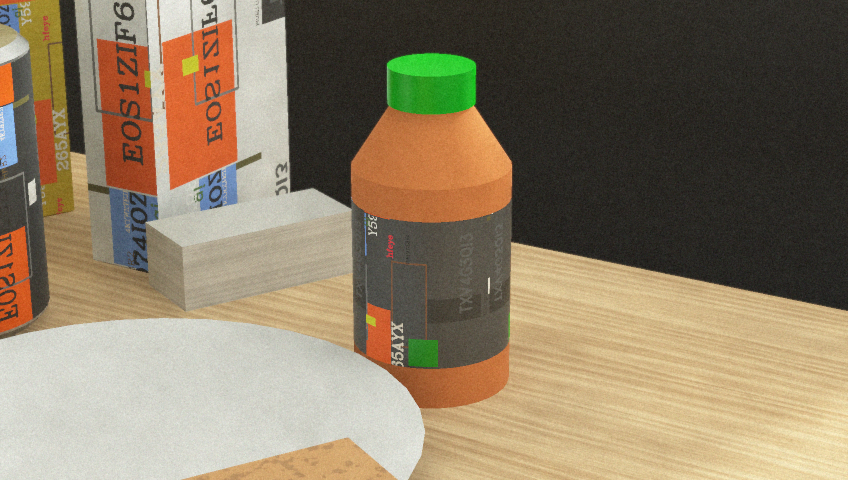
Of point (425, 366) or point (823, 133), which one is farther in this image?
point (823, 133)

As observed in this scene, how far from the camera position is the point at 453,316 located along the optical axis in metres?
0.612

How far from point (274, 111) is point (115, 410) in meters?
0.211

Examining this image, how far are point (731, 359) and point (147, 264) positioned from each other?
0.793ft

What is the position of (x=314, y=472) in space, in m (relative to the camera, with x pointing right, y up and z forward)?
(-0.029, -0.061, 0.472)

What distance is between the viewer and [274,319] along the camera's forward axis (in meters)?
0.697

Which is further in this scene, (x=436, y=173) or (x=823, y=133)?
(x=823, y=133)

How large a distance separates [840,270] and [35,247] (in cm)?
43.7

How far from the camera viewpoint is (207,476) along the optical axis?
0.470m

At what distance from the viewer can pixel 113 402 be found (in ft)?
2.030

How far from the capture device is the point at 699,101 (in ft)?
3.089

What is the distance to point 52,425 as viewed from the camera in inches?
23.71

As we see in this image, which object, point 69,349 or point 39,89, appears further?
point 39,89

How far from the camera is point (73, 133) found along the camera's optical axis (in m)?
1.185

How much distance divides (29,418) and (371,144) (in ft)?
0.483

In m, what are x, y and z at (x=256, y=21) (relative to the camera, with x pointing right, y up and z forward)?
(-0.071, 0.092, 0.763)

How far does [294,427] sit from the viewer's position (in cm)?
59.8
